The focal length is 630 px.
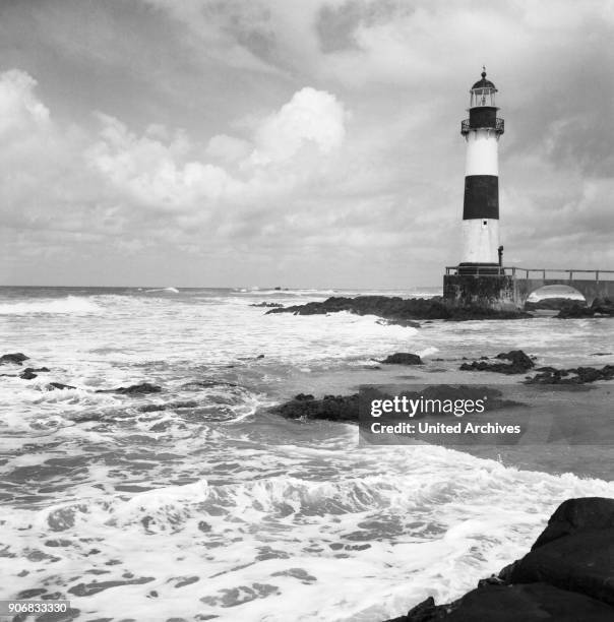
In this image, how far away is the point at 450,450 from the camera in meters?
6.25

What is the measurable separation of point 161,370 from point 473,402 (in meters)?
5.77

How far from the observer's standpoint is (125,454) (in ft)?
19.4

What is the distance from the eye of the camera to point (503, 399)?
8.85 meters

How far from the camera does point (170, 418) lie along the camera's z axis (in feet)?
24.6

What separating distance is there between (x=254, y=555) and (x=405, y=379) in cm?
734

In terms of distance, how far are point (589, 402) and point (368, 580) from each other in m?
6.41

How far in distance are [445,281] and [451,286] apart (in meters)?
0.68

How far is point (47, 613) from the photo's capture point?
304 centimetres

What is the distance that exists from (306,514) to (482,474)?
1.68m

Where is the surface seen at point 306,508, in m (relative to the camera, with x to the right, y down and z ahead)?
(0.00, 1.43, 4.58)

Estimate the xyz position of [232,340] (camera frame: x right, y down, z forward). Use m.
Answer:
(-2.05, 0.82, 17.39)

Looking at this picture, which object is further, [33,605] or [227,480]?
[227,480]

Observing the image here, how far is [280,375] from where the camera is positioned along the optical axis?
36.7ft

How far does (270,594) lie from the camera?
327 cm

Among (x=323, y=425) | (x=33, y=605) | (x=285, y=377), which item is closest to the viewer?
(x=33, y=605)

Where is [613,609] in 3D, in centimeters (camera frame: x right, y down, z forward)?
(114, 111, 234)

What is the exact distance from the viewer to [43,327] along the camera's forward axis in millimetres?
22328

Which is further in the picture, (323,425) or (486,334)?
(486,334)

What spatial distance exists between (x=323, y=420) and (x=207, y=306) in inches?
1459

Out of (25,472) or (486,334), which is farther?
(486,334)

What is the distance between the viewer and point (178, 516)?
14.2ft

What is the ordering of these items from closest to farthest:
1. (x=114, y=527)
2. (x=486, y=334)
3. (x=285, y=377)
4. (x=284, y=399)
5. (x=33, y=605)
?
(x=33, y=605), (x=114, y=527), (x=284, y=399), (x=285, y=377), (x=486, y=334)
